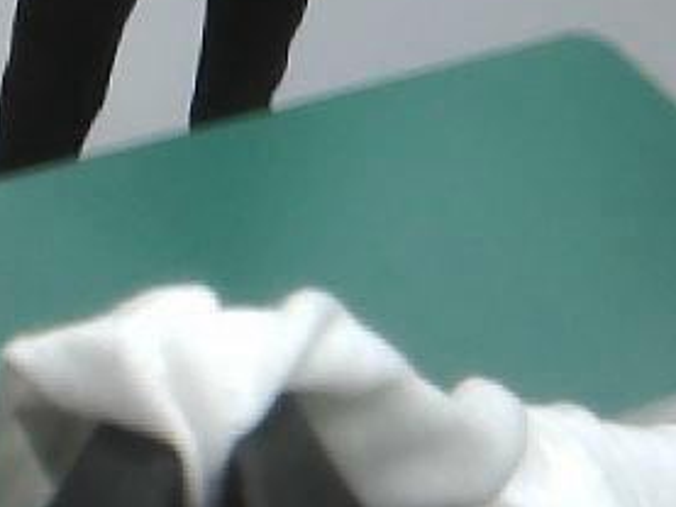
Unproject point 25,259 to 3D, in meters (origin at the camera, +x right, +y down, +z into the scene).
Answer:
(-0.200, 0.005, 0.763)

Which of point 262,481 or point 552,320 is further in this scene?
point 552,320

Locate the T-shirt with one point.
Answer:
(406, 444)

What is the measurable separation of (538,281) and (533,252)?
26 mm

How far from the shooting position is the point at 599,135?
956 millimetres

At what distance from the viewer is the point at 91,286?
761mm

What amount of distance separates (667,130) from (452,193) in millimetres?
204

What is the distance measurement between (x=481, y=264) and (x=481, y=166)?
0.100m

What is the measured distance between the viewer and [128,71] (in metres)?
1.997

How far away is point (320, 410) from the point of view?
0.413ft

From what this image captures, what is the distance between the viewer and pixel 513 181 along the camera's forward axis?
90.4 cm

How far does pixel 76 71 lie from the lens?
4.777ft

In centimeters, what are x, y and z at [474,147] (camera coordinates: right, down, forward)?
(10.2, -8.1, 92.2)

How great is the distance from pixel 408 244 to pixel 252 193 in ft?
0.370

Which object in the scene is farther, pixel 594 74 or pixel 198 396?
pixel 594 74

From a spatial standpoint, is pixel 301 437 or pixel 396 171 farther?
pixel 396 171

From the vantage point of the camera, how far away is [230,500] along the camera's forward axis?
98 millimetres

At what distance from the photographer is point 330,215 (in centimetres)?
84.3
